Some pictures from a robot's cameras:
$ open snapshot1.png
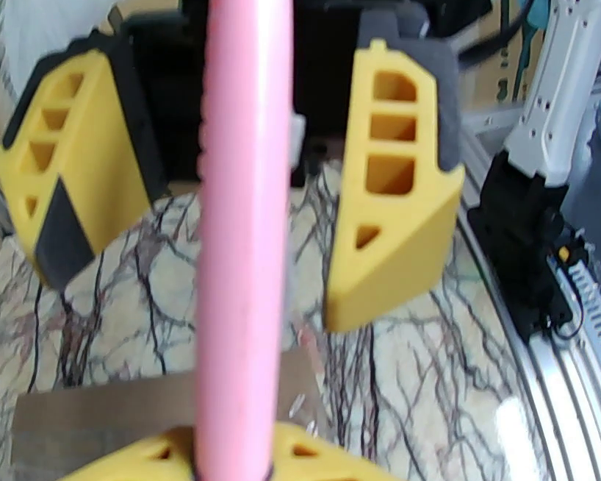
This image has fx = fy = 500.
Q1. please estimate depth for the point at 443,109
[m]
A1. Approx. 0.101 m.

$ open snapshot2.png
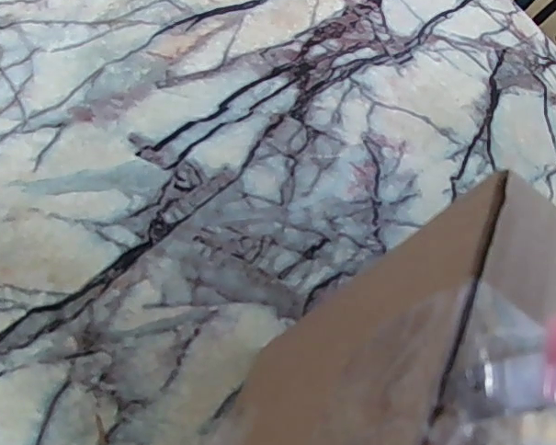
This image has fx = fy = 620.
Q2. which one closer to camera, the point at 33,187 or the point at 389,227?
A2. The point at 33,187.

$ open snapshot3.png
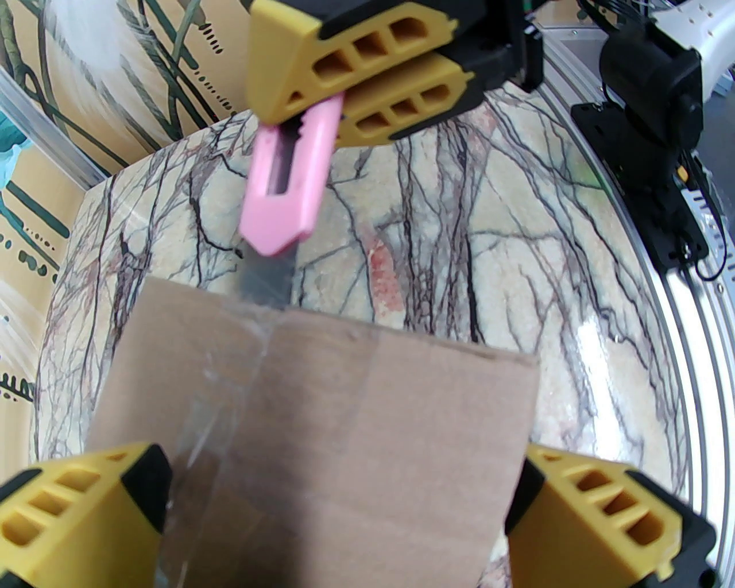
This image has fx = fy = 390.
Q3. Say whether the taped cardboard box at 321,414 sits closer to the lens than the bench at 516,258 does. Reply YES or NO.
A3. YES.

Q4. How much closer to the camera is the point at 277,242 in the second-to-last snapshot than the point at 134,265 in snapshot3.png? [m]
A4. 0.108 m.

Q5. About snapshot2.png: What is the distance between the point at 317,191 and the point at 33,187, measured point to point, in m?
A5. Approx. 0.146 m.

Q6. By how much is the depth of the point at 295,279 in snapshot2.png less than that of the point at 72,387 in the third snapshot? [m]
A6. 0.064 m.

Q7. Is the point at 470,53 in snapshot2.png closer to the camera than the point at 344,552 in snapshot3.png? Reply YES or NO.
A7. NO.

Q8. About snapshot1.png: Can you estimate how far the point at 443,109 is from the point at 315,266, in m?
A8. Approx. 0.496 m.

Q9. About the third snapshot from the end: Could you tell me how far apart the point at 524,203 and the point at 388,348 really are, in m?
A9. Approx. 0.202 m.

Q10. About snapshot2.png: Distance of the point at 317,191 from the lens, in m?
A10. Approx. 0.327 m.

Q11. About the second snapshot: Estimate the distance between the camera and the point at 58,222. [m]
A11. Approx. 0.261 m.

